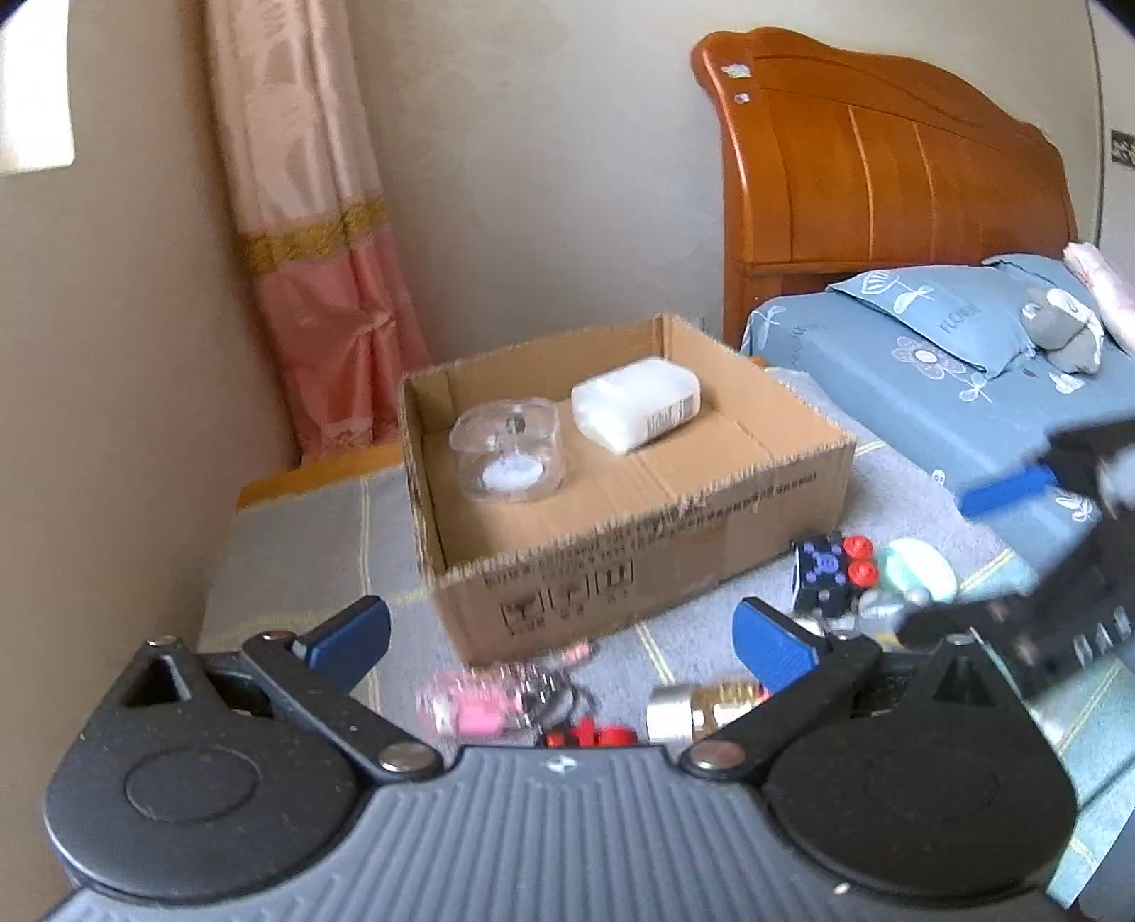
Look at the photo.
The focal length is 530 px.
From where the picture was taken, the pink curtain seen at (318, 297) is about 26.5 in away.
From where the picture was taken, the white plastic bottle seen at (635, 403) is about 15.3 in away.
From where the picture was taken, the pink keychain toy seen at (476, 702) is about 9.2 in away.
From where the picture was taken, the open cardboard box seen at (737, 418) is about 15.9 in away.
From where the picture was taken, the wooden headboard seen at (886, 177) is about 36.9 in away.
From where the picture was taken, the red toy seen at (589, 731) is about 8.5 in away.
